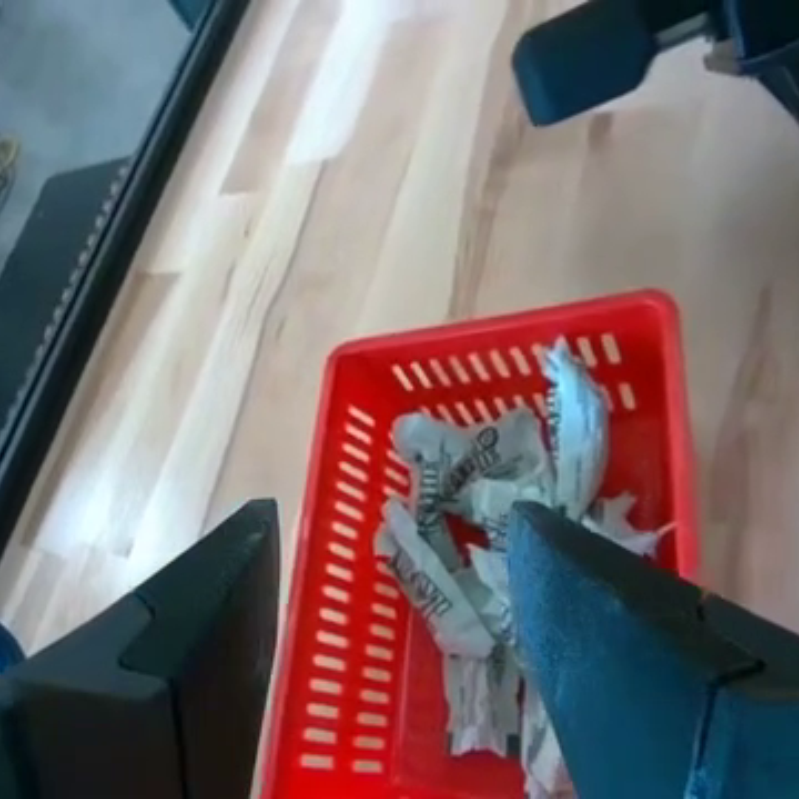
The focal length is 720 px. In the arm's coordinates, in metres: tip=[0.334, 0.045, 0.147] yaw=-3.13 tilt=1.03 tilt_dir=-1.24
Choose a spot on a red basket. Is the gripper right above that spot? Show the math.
Red basket: pixel (356, 746)
Where the gripper would land: (586, 710)
Gap right in the image ≈ -0.068 m
Gap up in the image ≈ -0.007 m
Image right, in the arm's axes = (cos(yaw), sin(yaw)) = (cos(-3.13), sin(-3.13)) = (-1.000, -0.012)
Image up, in the arm's axes = (-sin(yaw), cos(yaw)) = (0.012, -1.000)
Move = gap right × image right + gap up × image up = -0.068 × (-1.000, -0.012) + (-0.007) × (0.012, -1.000) = (0.068, 0.008) m
Goal = tip + move = (0.334, 0.045) + (0.068, 0.008) = (0.402, 0.053) m
Length of the move = √(0.068² + 0.008²) = 0.068 m
Lined up (within 0.02 m)? 0.068 ≥ 0.02, so no
